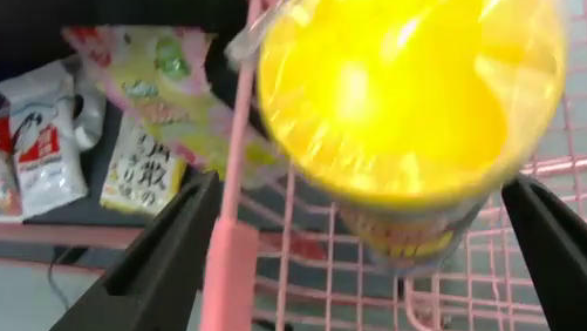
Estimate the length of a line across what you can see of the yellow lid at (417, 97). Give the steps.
Real span ≈ 6.3 cm
Endpoints: (259, 97), (559, 97)
Apparent span = 559 − 259 = 300 px
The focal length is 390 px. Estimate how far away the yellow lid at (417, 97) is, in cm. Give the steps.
Distance = focal length × real span ÷ apparent span = 390 × 6.3 ÷ 300 = 8.2 cm
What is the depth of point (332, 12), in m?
0.089
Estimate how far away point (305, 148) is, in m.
0.084
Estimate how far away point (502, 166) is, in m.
0.076
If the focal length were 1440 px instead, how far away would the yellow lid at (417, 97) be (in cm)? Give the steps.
Distance = focal length × real span ÷ apparent span = 1440 × 6.3 ÷ 300 = 30.2 cm
